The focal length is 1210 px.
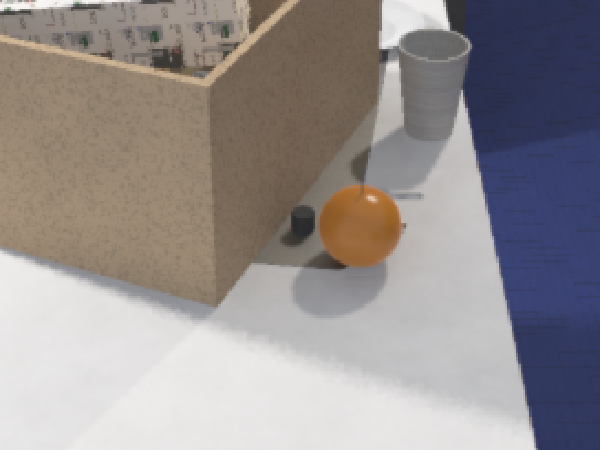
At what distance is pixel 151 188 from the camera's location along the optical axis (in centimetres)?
102.7

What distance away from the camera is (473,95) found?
2.738 meters

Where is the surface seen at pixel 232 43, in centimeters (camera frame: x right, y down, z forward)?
(-6.1, -16.5, 109.1)

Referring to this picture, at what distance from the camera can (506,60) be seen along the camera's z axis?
2880 millimetres

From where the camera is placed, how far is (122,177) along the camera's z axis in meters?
1.034

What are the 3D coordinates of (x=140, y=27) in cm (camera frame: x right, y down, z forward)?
(-14.4, -17.8, 108.9)

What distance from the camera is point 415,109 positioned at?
1277 millimetres

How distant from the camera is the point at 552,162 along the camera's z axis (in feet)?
8.232

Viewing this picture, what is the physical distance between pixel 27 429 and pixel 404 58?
1.778ft

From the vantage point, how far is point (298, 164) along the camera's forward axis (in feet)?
3.861

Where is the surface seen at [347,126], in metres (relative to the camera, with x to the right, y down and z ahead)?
(0.050, -0.105, 1.288)

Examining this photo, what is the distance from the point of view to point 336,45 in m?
1.195

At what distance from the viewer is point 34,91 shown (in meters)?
1.022
